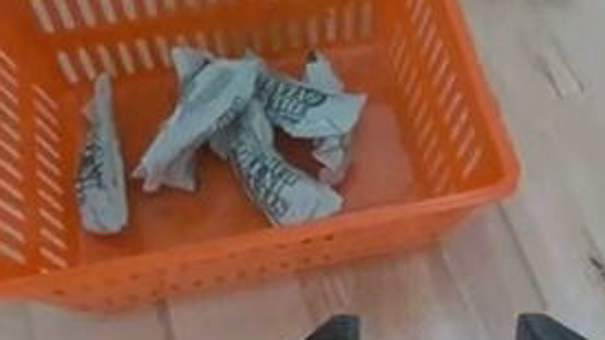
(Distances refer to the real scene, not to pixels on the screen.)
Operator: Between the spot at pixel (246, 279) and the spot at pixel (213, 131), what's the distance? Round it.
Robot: 0.05 m.
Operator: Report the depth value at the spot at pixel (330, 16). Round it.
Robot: 0.27 m.
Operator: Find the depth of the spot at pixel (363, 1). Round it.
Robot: 0.27 m.
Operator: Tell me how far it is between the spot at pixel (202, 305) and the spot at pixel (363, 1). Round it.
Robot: 0.13 m.
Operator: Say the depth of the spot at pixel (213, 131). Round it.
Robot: 0.25 m.
